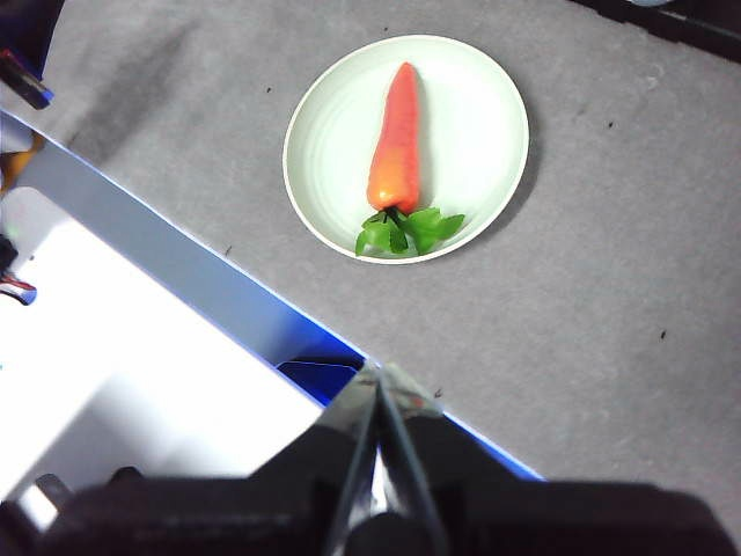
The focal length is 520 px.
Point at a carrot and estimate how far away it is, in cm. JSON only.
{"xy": [391, 191], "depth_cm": 39.0}
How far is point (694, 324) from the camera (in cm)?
35.8
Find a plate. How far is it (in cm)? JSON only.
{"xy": [471, 109], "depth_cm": 43.4}
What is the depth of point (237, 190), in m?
0.47
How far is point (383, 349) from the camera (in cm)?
40.4
